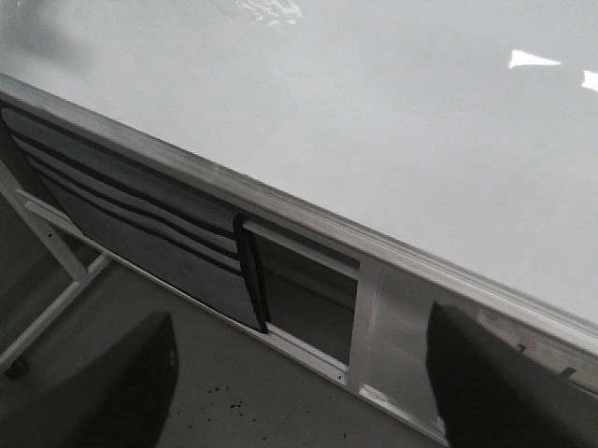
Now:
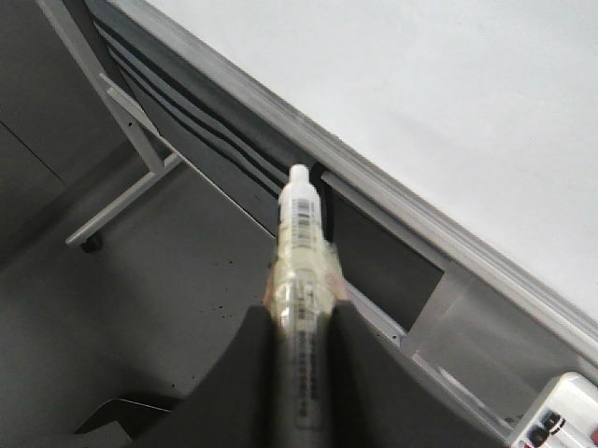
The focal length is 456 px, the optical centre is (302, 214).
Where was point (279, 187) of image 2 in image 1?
[208, 247]
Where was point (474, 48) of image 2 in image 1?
[328, 90]
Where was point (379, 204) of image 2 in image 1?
[289, 221]
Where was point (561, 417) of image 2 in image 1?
hidden
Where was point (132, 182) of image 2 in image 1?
[55, 296]
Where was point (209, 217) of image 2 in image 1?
[143, 316]
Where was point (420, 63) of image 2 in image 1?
[296, 107]
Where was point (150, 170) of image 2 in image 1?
[75, 279]
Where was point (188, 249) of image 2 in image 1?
hidden
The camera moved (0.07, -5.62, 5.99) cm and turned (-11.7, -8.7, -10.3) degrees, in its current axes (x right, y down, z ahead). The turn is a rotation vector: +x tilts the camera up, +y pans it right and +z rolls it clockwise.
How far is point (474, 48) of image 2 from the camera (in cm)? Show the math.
In image 1: (328, 90)
Lens distortion: small
Without the rotation = (328, 90) rotated by (11.7, 8.7, 10.3) degrees = (437, -8)
Disparity in y = -8 - 48 = -56 px
Pixels from centre = -8 - 214 = -222 px
Depth = (focal length * move down - pixels from centre * move ahead) / disparity = (456 * (-5.62) - (-222) * 5.99) / (-56) = (-2562.72 - (-1329.78)) / (-56) = -1232.94 / (-56) = 22.0 cm
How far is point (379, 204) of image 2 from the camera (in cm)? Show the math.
In image 1: (289, 221)
Lens distortion: small
Without the rotation = (289, 221) rotated by (11.7, 8.7, 10.3) degrees = (366, 131)
Disparity in y = 131 - 204 = -73 px
Pixels from centre = 131 - 214 = -83 px
Depth = (focal length * move down - pixels from centre * move ahead) / disparity = (456 * (-5.62) - (-83) * 5.99) / (-73) = (-2562.72 - (-497.17)) / (-73) = -2065.55 / (-73) = 28.3 cm
